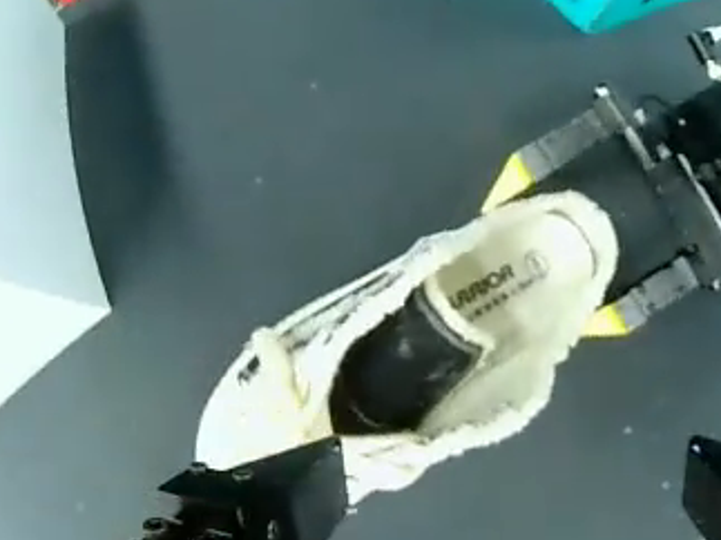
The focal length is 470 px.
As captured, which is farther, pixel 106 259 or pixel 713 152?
pixel 106 259

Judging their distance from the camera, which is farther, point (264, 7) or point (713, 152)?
point (264, 7)

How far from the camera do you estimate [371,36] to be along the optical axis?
314 mm

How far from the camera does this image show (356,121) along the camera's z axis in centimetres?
30.0

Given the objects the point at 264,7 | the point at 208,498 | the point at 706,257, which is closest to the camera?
the point at 208,498

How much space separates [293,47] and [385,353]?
234mm

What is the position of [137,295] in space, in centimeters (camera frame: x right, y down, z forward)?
(-14.9, 1.5, 28.5)

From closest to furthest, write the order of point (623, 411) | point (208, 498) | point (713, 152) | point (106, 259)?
1. point (208, 498)
2. point (713, 152)
3. point (623, 411)
4. point (106, 259)

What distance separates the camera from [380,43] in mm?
313

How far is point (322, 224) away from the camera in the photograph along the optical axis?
287 millimetres

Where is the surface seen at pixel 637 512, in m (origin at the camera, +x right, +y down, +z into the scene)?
(0.168, 0.161, 0.239)

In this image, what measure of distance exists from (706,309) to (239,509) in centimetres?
32.1

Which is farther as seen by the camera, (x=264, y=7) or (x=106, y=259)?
(x=264, y=7)

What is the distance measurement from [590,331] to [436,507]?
138mm

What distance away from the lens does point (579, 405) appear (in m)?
0.256

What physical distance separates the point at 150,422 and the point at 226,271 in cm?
10.8

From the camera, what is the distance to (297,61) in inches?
12.32

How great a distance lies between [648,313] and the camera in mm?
223

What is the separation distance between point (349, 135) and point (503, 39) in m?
0.137

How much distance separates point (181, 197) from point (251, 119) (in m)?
0.068

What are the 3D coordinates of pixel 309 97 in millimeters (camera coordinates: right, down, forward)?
(-40, -115, 306)

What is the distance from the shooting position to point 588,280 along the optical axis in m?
0.238

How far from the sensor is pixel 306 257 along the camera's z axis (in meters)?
0.284
